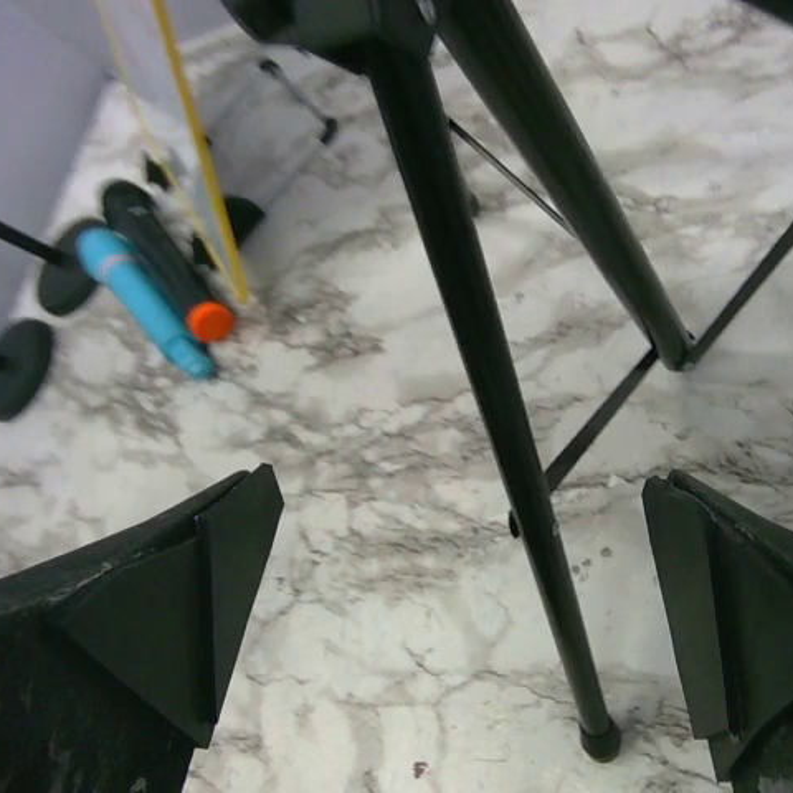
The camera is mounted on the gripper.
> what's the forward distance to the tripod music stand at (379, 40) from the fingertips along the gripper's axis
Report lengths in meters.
The gripper's remaining advance to be level with the tripod music stand at (379, 40) is 0.043 m.
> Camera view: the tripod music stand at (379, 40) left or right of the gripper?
The side of the gripper that the tripod music stand at (379, 40) is on is the left.
